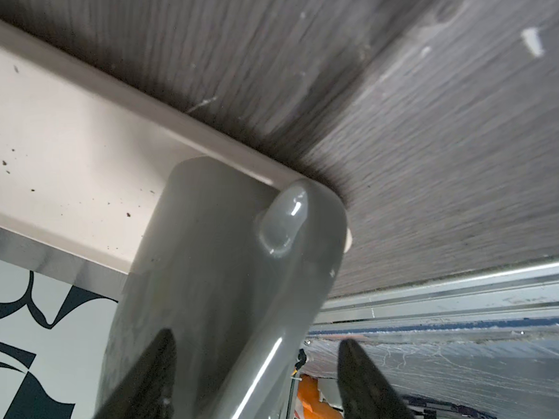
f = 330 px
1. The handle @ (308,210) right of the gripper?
Yes
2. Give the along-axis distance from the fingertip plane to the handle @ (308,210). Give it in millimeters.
About 25 mm.
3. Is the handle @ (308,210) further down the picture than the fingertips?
No.
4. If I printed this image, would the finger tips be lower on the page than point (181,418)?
No.
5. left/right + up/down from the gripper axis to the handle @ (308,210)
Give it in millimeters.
18 mm to the right; 30 mm up.
